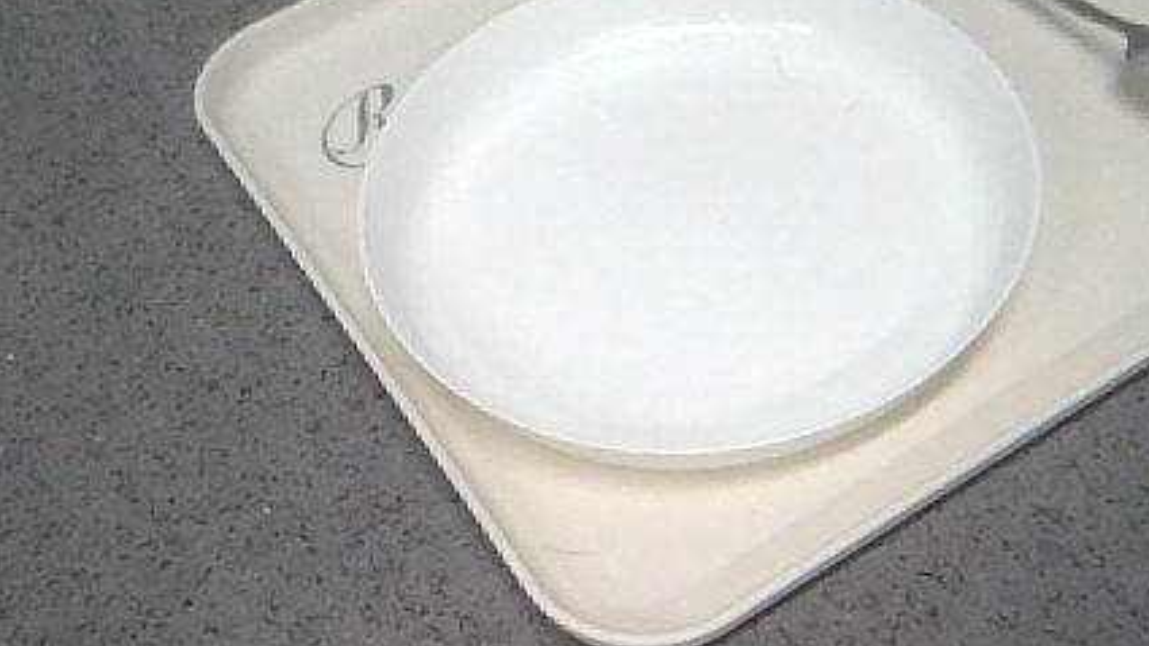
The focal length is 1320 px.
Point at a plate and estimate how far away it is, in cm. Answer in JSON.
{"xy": [698, 206], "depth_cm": 37.7}
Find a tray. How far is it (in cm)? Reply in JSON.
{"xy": [639, 558], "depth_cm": 32.0}
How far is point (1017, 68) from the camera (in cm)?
39.4
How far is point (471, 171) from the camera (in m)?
0.395
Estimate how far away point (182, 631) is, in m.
0.326
